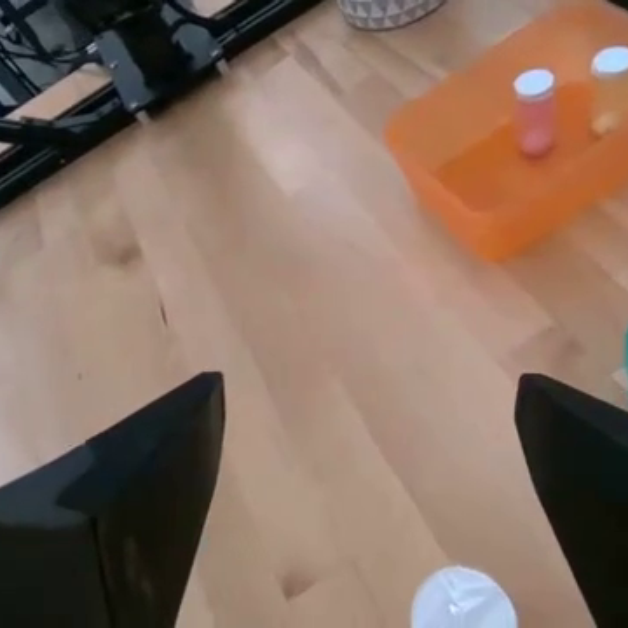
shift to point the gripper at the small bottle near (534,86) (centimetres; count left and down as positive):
(-14.0, -6.5)
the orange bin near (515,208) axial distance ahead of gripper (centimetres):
26.9
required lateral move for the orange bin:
right
